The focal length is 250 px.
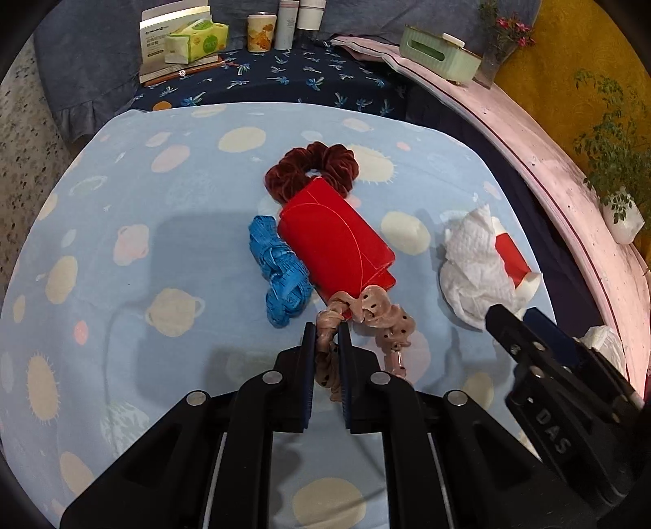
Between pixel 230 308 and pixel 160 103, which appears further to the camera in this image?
pixel 160 103

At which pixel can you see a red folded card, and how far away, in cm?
(338, 240), 15.5 cm

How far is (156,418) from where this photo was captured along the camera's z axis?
10.7 cm

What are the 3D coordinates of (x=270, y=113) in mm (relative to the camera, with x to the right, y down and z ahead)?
(-71, -192, 273)

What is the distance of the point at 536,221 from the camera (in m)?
0.413

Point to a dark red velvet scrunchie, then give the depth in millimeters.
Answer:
(312, 164), 207 millimeters

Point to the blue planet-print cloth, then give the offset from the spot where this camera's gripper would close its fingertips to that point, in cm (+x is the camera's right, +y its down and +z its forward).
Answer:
[163,244], offset (-12.7, -5.0, 3.4)

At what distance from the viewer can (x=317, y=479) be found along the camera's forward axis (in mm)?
108

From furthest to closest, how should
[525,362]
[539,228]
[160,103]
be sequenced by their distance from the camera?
[539,228] > [160,103] > [525,362]

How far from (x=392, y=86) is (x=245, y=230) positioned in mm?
611

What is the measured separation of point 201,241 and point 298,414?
0.495 feet

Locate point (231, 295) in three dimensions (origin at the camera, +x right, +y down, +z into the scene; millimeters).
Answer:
(-63, 20, 157)

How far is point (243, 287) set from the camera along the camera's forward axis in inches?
6.32

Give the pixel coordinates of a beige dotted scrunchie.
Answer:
(379, 313)

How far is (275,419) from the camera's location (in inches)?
2.45

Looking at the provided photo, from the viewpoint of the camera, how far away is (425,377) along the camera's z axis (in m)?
0.149

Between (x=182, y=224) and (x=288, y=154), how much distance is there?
108 mm

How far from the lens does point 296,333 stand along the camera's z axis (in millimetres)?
152

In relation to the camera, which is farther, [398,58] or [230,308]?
[398,58]

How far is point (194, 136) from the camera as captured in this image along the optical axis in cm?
23.5

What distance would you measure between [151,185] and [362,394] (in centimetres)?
24.8

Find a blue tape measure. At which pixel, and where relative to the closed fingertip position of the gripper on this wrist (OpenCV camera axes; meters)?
[281, 273], offset (-0.027, -0.029, 0.020)
